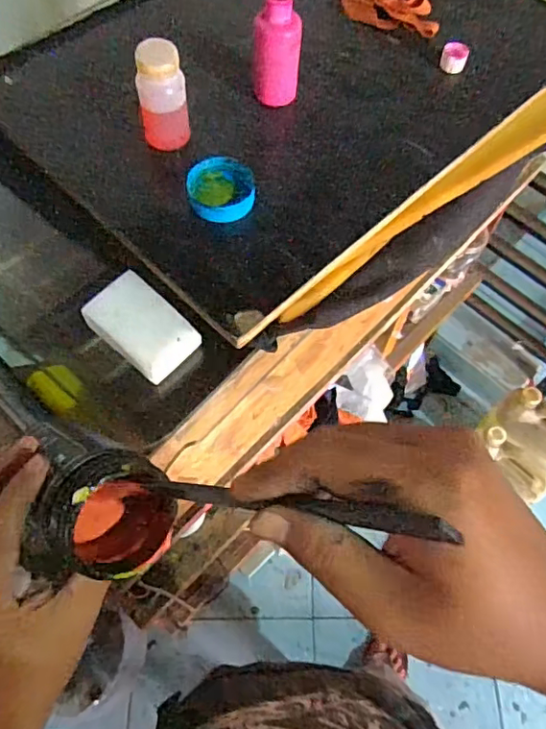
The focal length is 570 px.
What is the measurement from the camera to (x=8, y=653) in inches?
11.15

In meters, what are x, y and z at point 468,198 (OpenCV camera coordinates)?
(0.204, -0.173, 0.585)

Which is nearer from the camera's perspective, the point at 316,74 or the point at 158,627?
the point at 316,74

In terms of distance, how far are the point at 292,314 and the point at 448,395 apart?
1.15 meters

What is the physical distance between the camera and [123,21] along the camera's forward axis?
2.011 ft

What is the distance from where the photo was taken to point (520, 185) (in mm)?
891

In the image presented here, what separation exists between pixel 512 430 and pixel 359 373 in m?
0.41

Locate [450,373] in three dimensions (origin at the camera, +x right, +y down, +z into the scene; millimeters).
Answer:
(481, 23, 1529)

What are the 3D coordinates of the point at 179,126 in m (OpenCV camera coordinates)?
(-0.088, -0.224, 0.530)

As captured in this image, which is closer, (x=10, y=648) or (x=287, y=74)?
(x=10, y=648)

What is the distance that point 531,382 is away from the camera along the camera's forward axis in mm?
1442

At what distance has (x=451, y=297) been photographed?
122.5 centimetres

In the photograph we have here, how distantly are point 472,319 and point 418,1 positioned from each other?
37.53 inches

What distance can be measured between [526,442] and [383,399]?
0.36 m

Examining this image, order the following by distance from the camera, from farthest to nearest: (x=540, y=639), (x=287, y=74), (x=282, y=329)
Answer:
(x=287, y=74)
(x=282, y=329)
(x=540, y=639)

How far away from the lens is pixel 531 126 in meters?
0.58

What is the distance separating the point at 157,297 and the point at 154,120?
16.8 cm

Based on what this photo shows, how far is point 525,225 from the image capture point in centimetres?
129.4

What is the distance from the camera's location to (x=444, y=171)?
21.66 inches

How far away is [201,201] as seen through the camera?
51.3 cm

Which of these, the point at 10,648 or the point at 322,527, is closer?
the point at 322,527

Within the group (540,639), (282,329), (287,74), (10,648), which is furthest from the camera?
(287,74)

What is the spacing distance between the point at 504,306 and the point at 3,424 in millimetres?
1271
